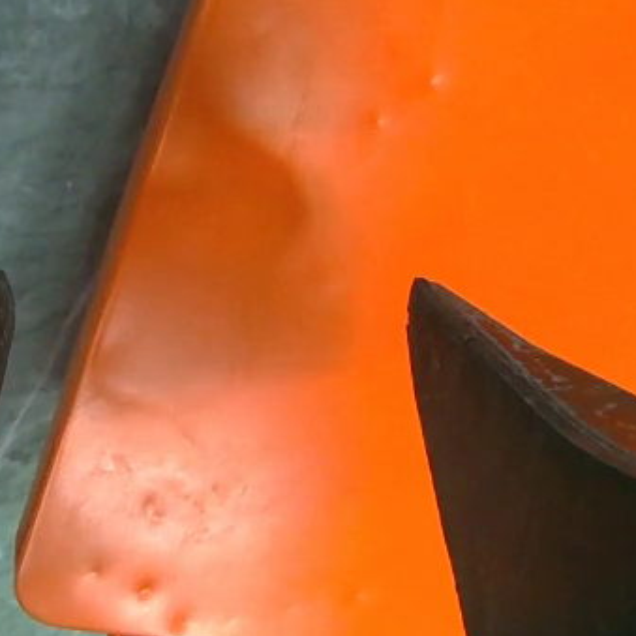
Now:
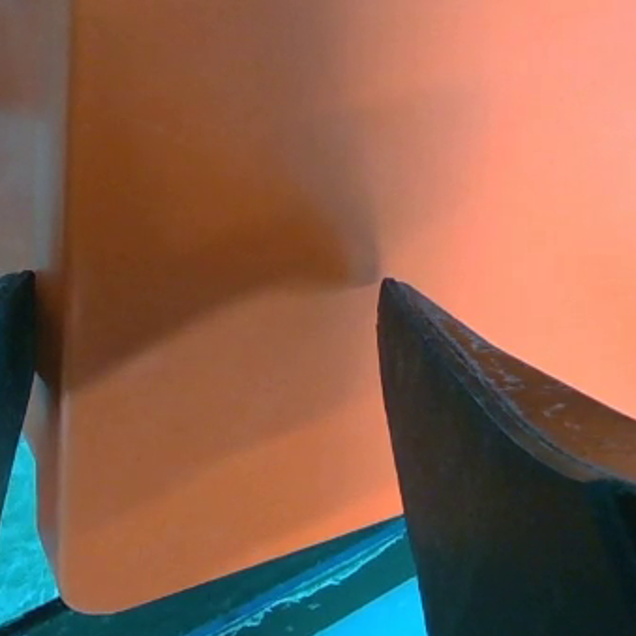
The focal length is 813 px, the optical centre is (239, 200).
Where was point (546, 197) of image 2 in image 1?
hidden
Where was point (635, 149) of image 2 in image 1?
hidden
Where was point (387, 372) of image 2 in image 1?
on the gripper
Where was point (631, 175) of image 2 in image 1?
hidden
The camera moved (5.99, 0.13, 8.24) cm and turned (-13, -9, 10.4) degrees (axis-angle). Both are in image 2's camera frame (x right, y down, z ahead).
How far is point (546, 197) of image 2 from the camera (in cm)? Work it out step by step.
In image 1: hidden, so can't triangulate
Depth ≈ 16.9 cm
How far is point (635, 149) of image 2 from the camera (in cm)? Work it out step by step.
In image 1: hidden, so can't triangulate
Depth ≈ 17.6 cm
